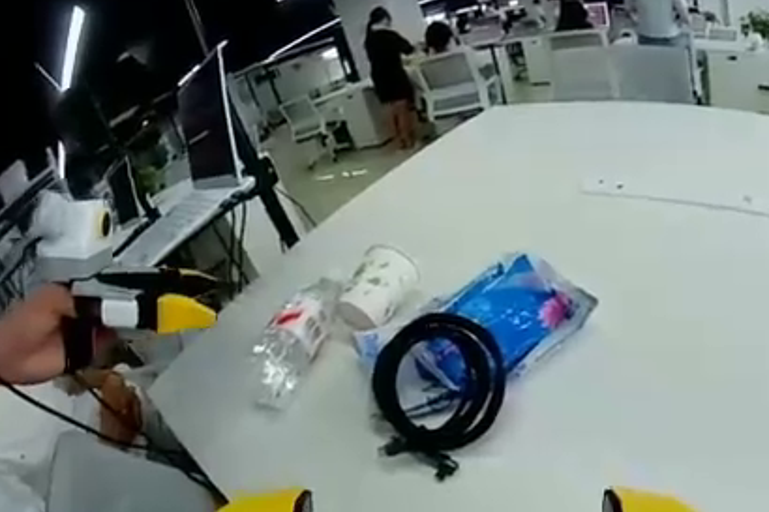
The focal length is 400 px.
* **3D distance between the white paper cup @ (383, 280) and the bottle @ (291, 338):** 0.113 meters
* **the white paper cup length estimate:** 0.093 meters
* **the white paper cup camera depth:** 0.404 meters
